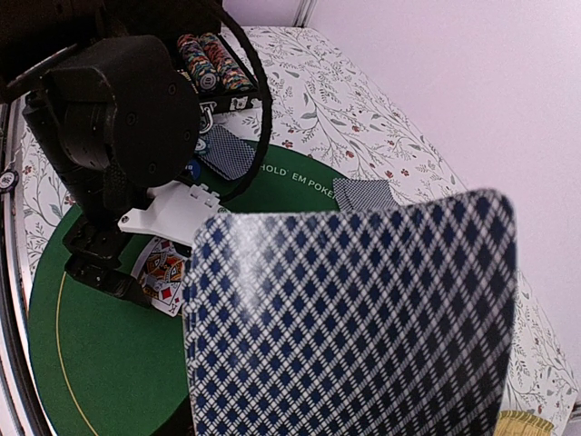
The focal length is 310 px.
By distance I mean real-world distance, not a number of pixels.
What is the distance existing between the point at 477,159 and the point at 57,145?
62.4 cm

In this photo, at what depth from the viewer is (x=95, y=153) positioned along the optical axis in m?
0.12

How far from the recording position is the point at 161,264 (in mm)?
284

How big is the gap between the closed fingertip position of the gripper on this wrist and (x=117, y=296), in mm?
168

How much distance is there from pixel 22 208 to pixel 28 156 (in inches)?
3.33

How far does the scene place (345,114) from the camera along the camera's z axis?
545 mm

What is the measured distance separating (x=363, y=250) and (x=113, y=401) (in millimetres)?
289

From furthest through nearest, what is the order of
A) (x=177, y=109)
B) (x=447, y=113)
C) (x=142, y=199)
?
(x=447, y=113) > (x=142, y=199) > (x=177, y=109)

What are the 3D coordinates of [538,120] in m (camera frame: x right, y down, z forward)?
(0.418, -0.162, 0.390)

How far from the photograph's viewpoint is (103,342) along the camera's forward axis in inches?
9.43

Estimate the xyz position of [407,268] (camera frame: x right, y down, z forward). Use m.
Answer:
(0.020, 0.009, 0.051)

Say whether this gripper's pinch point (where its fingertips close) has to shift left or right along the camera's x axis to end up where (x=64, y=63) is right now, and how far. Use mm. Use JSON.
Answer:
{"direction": "left", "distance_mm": 110}

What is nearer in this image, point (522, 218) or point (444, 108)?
point (522, 218)

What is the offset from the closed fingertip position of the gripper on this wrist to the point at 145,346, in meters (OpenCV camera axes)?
(-0.140, 0.071, 0.159)

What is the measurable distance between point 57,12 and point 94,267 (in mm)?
180

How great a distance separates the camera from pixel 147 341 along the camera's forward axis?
0.840ft

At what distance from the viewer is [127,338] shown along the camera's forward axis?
250 millimetres

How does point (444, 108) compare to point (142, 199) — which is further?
point (444, 108)

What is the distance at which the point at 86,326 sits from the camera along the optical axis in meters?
0.24

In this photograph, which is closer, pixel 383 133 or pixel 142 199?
pixel 142 199

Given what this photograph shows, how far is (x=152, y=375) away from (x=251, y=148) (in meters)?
0.30

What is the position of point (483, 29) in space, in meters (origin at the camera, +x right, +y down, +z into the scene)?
(0.344, -0.335, 0.411)

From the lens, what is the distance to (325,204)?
41.2 cm

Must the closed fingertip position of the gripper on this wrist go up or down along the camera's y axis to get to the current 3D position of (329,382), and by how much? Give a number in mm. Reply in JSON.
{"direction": "up", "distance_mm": 21}

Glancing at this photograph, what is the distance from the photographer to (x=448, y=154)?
0.57 m

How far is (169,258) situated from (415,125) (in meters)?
0.56

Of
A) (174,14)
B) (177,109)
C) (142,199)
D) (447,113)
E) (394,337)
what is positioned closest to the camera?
(394,337)
